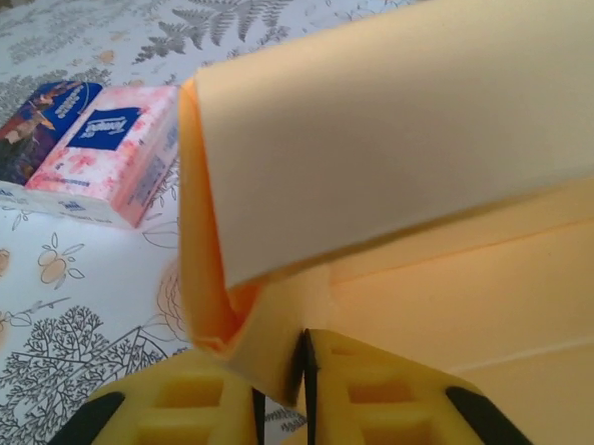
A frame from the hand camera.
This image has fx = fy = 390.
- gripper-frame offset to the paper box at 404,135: Right: 2 cm, up: 6 cm and back: 2 cm.
